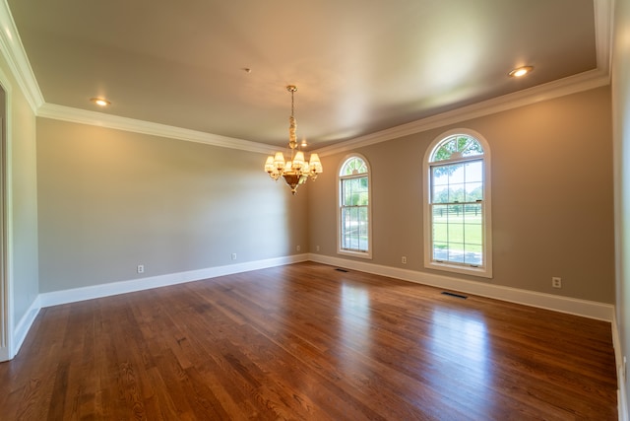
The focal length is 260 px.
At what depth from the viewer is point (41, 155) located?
12.1 ft

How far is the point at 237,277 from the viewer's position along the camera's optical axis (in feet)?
17.2

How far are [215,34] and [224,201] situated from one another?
12.0 feet

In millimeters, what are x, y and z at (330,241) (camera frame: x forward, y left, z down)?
(6449, -374, 748)

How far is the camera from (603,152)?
3035mm

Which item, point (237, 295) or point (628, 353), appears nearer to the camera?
point (628, 353)

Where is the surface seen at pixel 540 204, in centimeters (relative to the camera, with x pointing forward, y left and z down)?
(346, -297, -8)

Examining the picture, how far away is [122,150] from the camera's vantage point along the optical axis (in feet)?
14.2

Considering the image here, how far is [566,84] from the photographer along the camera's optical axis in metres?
3.20

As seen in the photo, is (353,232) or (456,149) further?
(353,232)

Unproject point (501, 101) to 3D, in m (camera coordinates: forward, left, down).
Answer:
(3.69, -2.62, -1.53)

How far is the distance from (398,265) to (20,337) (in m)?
5.18

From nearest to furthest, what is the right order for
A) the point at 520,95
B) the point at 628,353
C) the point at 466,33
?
the point at 628,353, the point at 466,33, the point at 520,95

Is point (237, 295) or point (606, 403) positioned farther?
point (237, 295)

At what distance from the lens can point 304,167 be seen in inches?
132

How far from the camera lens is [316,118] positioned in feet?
14.5

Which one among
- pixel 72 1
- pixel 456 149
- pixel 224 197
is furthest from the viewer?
pixel 224 197

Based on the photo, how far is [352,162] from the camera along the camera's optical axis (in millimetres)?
6027

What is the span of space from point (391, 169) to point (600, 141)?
277 centimetres

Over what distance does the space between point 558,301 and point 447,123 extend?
289 centimetres

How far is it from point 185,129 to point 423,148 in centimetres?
435

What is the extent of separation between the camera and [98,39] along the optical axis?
2.33 metres

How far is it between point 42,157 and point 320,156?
197 inches
